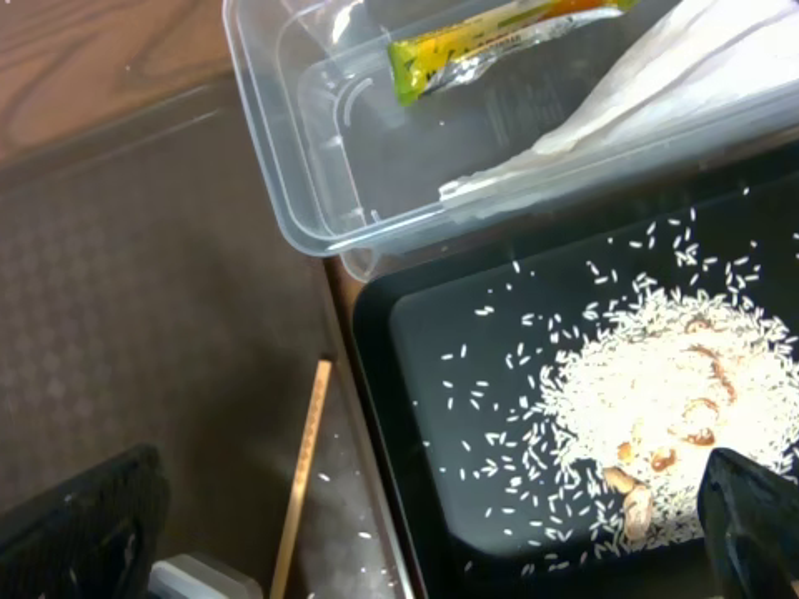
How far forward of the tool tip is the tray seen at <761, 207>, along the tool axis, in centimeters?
20.6
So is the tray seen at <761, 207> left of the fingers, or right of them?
right
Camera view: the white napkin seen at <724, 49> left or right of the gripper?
right
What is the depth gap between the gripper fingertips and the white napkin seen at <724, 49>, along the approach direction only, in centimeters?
23.2
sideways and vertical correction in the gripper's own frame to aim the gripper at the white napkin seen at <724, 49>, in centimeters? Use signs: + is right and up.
[15.2, 7.3]
